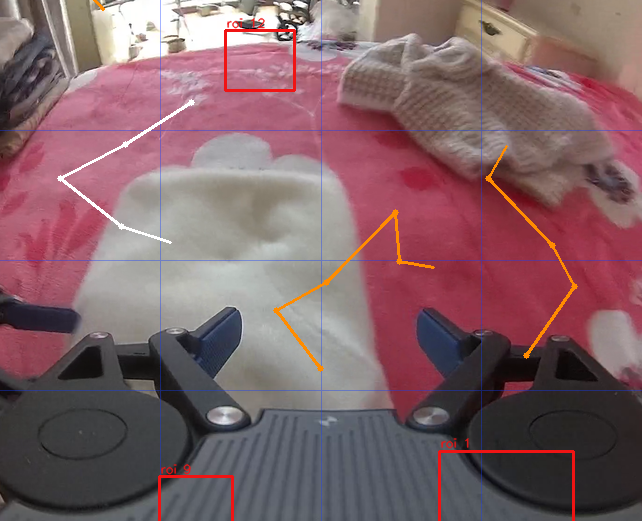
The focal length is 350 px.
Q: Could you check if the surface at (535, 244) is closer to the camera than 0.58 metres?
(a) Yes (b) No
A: a
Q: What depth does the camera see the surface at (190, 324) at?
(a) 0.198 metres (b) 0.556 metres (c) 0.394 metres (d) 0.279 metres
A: a
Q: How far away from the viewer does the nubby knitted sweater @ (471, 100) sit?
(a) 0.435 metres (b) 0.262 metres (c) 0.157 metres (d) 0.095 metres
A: a
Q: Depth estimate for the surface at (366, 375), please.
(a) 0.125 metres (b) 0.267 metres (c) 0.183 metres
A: c
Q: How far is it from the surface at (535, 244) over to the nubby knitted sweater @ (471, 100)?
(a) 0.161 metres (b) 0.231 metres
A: b
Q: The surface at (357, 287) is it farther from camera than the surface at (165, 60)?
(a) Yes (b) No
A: b
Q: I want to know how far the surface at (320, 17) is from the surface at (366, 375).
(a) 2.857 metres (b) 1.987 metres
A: b
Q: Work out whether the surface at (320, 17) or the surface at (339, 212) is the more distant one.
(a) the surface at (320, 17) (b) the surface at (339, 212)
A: a
